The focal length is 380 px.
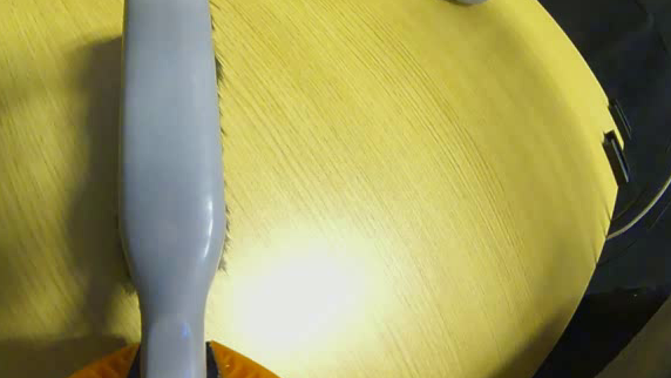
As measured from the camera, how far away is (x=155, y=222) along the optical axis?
0.095m

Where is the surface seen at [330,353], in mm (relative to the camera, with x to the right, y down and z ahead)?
(4, 87, 165)

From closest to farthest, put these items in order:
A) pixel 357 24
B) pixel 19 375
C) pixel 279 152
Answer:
pixel 19 375, pixel 279 152, pixel 357 24

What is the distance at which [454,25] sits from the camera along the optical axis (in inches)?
12.93

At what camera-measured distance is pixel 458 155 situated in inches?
9.88

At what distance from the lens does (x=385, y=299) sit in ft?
0.617

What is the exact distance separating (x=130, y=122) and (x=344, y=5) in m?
0.207

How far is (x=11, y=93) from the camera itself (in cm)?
11.4

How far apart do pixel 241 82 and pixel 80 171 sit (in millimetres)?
93

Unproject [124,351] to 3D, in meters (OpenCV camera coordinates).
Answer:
(-0.068, 0.067, 0.106)

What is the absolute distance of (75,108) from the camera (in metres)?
0.132

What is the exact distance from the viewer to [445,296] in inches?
8.39

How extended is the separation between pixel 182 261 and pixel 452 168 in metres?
0.194

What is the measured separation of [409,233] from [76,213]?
16.8 centimetres

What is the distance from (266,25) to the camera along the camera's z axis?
7.81 inches

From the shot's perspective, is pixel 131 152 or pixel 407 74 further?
pixel 407 74

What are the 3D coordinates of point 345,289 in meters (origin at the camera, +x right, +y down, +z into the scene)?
(0.007, 0.053, 0.177)

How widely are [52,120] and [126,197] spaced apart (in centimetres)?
7.7

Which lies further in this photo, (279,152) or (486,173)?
(486,173)

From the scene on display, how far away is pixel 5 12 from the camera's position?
0.382ft

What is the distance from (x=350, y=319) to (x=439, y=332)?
7.0cm

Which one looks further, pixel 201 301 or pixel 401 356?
pixel 401 356

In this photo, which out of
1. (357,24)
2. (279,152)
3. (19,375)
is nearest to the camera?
(19,375)
